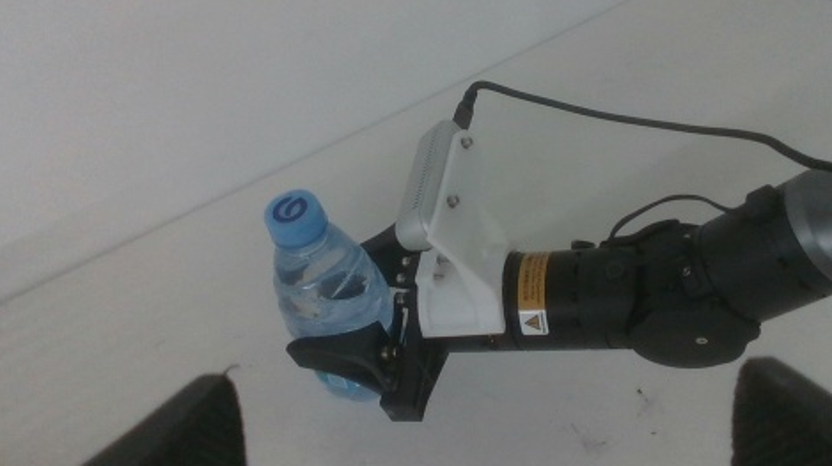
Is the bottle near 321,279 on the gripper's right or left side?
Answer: Left.
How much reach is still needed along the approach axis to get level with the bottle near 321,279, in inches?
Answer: 12.0 in.
